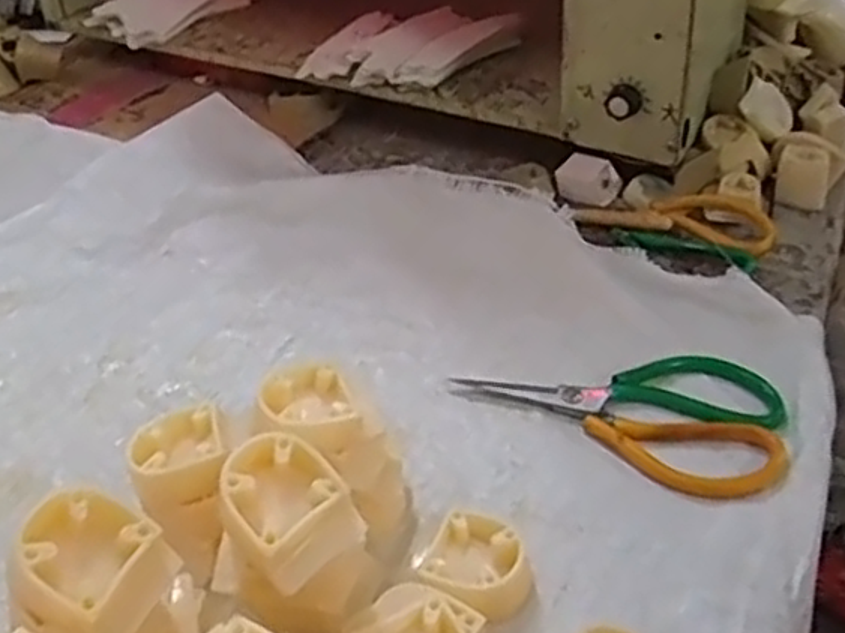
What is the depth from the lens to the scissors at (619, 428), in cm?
55.9
